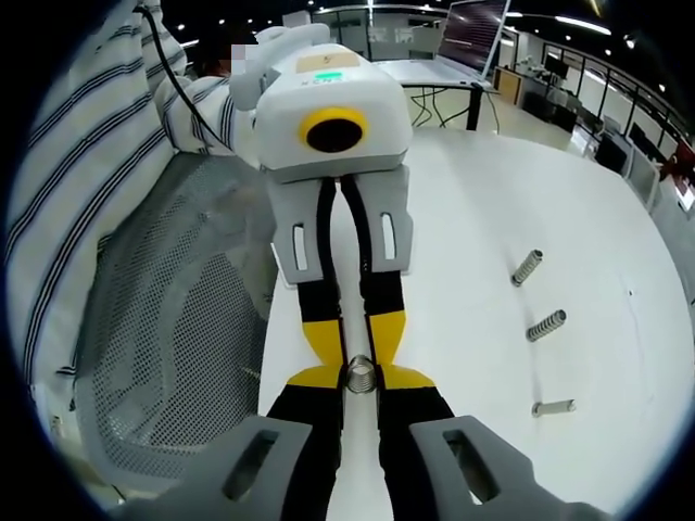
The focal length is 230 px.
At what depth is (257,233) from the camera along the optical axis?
296 mm

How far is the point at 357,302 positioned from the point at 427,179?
0.24 m

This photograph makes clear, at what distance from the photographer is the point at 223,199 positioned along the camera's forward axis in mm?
257

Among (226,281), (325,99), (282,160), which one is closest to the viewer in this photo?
(325,99)

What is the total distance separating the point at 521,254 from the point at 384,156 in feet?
0.84

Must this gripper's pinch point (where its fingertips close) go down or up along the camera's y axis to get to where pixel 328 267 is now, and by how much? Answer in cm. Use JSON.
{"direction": "up", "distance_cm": 6.1}

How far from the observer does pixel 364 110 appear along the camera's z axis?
7.1 centimetres

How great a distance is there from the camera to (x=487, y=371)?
181mm

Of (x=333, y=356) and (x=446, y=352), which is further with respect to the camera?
(x=446, y=352)

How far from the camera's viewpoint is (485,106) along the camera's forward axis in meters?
2.62

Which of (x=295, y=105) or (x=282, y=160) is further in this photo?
(x=282, y=160)

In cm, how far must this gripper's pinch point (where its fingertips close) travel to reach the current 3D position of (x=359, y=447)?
10.4

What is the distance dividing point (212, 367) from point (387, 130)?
0.24 metres

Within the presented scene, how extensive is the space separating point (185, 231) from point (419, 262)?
0.27 meters

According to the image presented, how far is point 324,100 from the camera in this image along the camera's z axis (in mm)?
65

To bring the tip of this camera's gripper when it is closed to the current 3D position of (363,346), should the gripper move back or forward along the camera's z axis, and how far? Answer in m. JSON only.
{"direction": "forward", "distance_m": 0.087}

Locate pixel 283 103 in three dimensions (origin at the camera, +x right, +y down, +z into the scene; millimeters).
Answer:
(-26, -58, 64)

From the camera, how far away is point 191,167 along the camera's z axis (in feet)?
0.69

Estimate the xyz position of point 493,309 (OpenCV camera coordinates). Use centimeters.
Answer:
(14.9, 4.8, 21.6)

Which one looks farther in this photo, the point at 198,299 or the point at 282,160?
the point at 198,299

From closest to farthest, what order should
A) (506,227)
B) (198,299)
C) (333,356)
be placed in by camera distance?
(333,356), (198,299), (506,227)

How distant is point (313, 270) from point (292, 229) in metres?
0.03

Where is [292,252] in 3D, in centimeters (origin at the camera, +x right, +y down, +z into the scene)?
(-3.6, -0.7, 12.4)

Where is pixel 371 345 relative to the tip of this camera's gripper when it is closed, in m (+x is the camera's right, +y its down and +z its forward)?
(0.004, -0.017, -0.001)

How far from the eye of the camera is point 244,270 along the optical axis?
0.867ft

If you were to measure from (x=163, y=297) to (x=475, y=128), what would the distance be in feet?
2.71

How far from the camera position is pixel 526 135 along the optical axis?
6.802 feet
